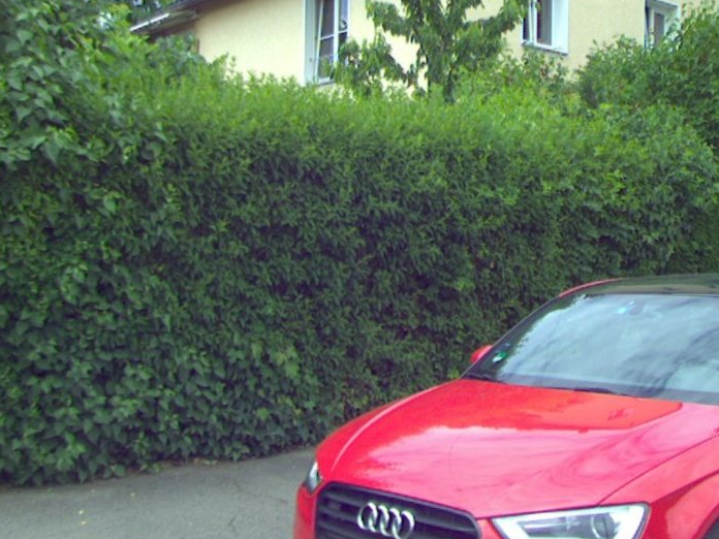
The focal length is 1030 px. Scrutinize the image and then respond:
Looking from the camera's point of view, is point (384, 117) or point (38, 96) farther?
point (384, 117)

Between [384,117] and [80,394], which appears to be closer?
[80,394]

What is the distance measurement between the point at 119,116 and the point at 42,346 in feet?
4.29

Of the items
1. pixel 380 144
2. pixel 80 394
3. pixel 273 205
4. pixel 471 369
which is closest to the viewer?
pixel 471 369

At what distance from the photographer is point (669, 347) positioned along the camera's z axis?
557cm

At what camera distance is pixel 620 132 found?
31.0ft

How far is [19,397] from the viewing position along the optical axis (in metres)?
5.67

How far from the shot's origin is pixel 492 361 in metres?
5.07

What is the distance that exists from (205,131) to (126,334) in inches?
49.9

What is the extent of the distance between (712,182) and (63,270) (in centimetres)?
656

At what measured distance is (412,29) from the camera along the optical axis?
12.6m

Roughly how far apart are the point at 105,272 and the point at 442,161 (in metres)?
2.68

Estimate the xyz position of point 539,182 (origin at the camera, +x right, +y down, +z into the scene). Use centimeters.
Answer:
(147, -69, 841)

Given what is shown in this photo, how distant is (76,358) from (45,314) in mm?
300

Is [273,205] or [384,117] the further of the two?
[384,117]

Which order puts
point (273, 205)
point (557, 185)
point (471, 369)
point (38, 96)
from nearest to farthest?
point (471, 369) < point (38, 96) < point (273, 205) < point (557, 185)

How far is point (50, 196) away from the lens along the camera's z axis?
561 centimetres

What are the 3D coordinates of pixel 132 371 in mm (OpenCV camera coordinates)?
(-1346, 579, 6061)

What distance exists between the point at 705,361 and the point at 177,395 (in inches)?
121

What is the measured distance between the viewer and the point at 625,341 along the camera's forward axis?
5.74 metres

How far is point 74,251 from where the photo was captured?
568 cm

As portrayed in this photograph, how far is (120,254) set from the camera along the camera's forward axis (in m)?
6.06

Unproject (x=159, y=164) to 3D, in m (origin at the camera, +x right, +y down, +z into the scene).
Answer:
(-1.15, -0.58, 5.86)
